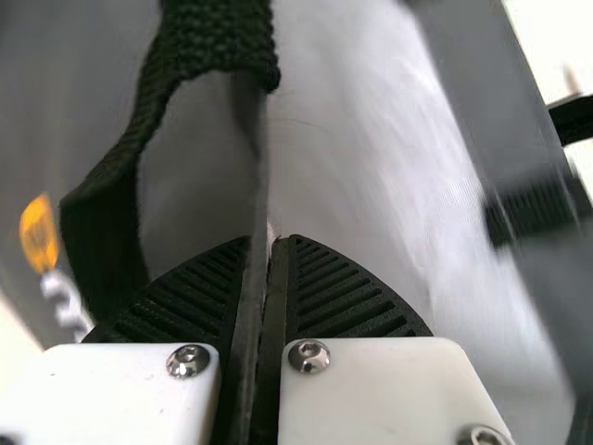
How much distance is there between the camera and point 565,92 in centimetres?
30.1

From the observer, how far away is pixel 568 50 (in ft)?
0.960

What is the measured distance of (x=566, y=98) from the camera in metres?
0.302

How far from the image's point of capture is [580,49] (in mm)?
289

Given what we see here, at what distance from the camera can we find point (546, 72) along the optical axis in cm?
30.4
